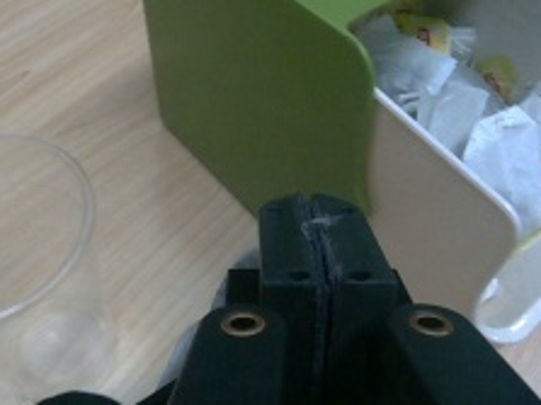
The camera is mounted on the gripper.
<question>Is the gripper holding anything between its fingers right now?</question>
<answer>No, nothing; its fingers look closed.</answer>
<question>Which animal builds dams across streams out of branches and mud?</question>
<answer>Beavers build dams across streams out of branches and mud.</answer>
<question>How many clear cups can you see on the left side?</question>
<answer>There is one clear cup on the left.</answer>
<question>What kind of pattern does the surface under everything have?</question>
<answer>It has a light wood-grain pattern with fine streaks.</answer>
<question>how far away is the point at x=469, y=132 from the box at x=433, y=204
Use a full sentence.</question>
<answer>A straight line from the box at x=433, y=204 to the point at x=469, y=132 would be 8.4 cm long.</answer>
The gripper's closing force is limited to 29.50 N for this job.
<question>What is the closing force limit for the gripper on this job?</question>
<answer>29.50 N</answer>
